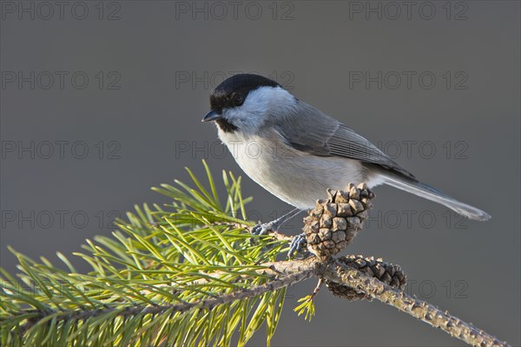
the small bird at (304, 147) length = 113 mm
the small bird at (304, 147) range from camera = 316 mm
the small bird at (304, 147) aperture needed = 52 mm
